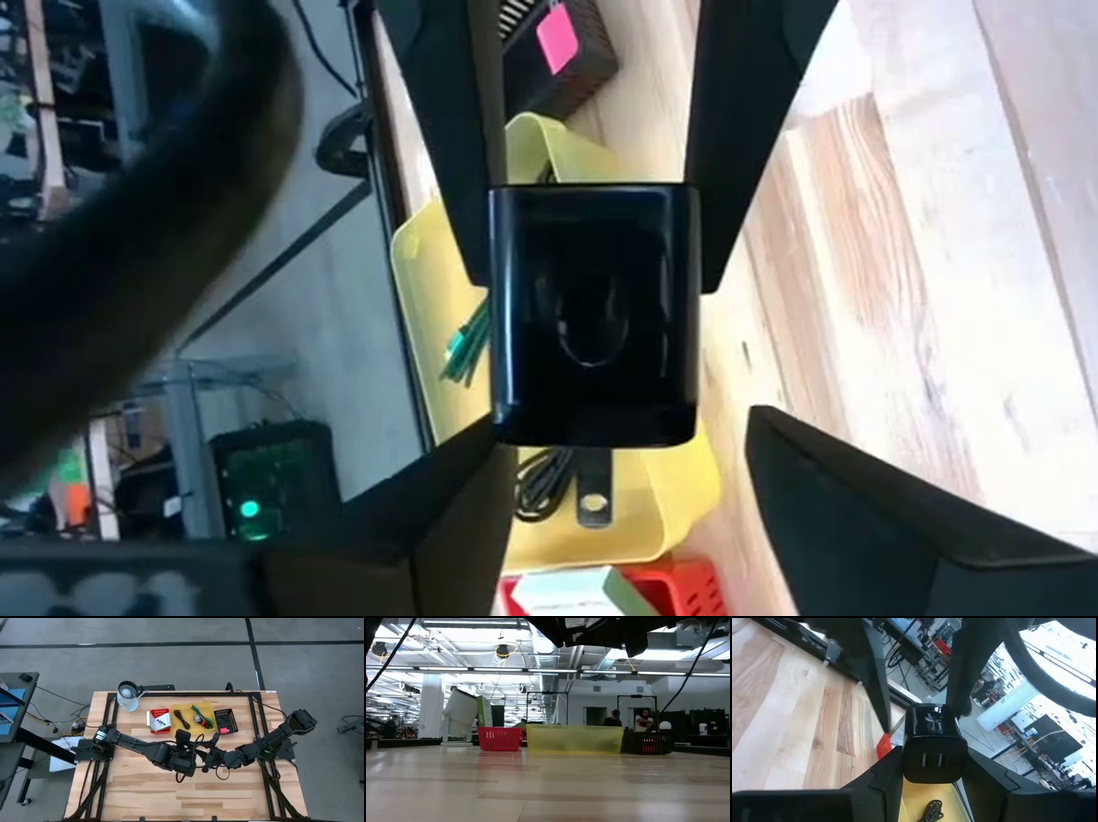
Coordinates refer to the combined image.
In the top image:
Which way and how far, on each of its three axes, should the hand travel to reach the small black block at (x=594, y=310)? 1 centimetre left, 3 centimetres up, 2 centimetres back
